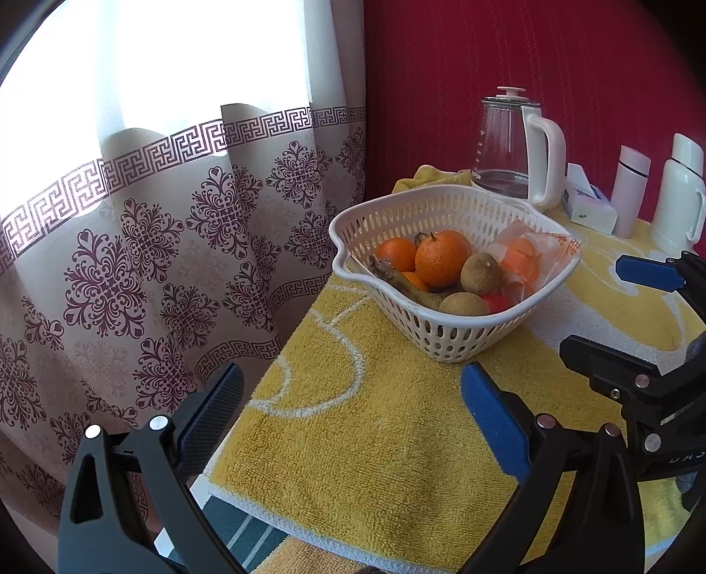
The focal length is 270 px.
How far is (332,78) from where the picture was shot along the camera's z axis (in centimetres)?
56.0

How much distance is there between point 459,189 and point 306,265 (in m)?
0.466

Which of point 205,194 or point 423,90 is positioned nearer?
point 205,194

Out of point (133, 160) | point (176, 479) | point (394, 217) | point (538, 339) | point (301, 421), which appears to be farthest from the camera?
point (133, 160)

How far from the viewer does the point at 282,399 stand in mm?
156

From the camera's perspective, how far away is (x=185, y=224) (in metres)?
0.364

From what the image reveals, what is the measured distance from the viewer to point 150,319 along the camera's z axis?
0.285 metres

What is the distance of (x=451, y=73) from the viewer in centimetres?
60.4

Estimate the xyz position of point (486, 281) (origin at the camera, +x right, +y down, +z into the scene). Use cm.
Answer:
(8.4, -0.5, 15.1)

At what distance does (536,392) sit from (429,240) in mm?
132

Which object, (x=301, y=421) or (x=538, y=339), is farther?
(x=538, y=339)

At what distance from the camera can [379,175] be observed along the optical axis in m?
0.899

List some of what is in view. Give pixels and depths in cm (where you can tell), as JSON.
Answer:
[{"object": "white flask", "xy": [675, 194]}, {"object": "white perforated basket", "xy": [441, 342], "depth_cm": 14.1}, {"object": "red fruit", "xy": [497, 303], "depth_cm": 14.9}, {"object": "patterned curtain", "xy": [155, 243], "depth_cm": 35.1}, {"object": "pink bottle", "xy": [629, 190]}, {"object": "glass kettle", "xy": [512, 146]}]

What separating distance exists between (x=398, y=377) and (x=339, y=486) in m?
0.083

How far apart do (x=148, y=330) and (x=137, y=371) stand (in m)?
0.061

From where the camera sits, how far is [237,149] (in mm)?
450

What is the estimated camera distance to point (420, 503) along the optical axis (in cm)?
9.9

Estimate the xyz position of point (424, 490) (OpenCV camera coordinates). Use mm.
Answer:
(37, 100, 104)
